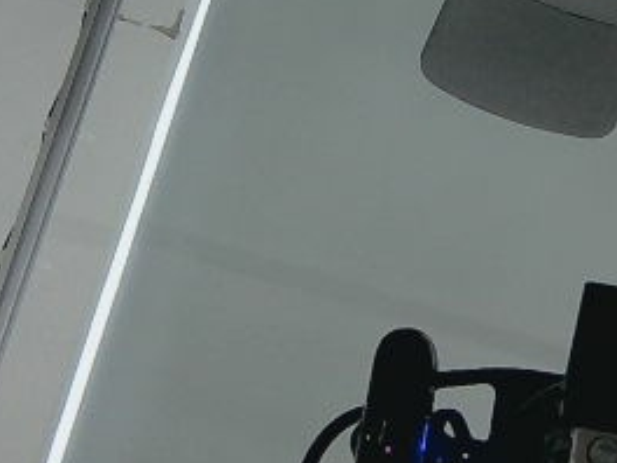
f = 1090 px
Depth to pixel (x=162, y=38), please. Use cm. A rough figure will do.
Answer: It's roughly 257 cm from the lens.
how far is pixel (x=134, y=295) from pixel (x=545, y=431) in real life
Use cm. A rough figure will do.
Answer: Just about 227 cm.
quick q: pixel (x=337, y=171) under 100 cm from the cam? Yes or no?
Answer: No
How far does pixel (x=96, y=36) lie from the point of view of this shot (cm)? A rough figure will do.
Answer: 135 cm or so.
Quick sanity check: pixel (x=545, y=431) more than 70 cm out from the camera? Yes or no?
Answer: No
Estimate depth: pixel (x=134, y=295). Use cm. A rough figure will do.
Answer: It's 257 cm away.
